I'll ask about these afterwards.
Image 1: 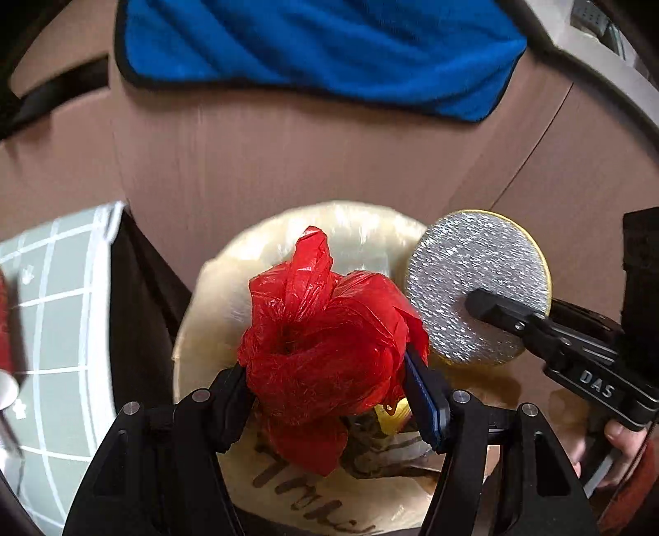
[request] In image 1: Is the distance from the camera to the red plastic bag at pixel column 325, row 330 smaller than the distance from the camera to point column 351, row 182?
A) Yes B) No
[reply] A
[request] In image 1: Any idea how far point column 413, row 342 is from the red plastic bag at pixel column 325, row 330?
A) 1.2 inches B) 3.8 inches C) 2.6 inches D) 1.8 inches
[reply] D
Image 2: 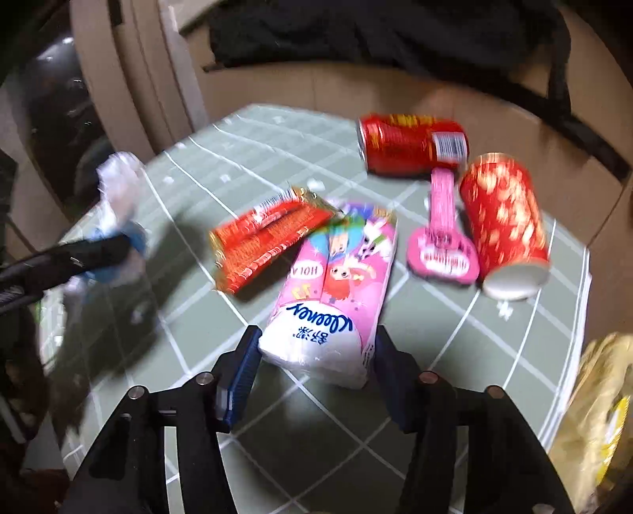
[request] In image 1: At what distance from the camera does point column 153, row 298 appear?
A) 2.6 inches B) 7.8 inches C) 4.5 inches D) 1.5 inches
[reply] B
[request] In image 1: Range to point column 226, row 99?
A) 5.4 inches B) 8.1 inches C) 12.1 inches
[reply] A
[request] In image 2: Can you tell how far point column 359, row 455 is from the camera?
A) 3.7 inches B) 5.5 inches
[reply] A
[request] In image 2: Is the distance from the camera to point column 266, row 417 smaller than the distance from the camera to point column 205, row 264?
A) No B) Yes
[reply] B
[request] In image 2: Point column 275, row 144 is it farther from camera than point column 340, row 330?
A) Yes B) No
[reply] A
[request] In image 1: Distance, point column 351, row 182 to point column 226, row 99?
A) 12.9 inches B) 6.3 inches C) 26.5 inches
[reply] B
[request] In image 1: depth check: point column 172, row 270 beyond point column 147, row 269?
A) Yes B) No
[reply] A
